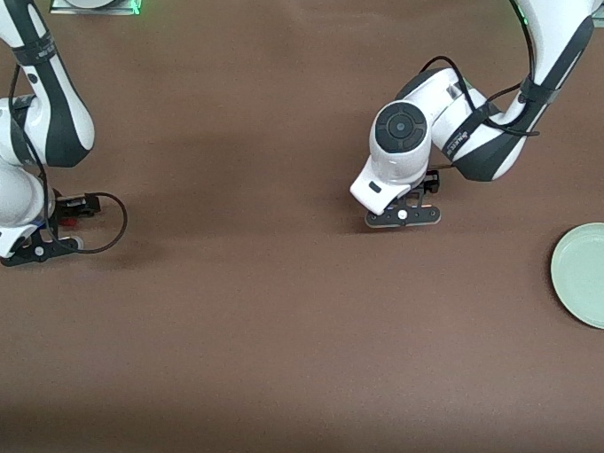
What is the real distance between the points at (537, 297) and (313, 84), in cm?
60.6
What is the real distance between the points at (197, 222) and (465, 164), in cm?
54.3
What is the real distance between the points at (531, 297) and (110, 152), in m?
0.855
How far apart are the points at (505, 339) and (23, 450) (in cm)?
85.1
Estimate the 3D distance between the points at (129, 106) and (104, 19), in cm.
22.4
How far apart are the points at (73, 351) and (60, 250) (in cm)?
21.4
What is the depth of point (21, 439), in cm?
98.2
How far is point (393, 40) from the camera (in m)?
1.232
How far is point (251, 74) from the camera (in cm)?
121.1
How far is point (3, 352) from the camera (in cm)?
102.7
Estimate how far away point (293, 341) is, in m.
1.031
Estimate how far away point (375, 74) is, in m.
1.208
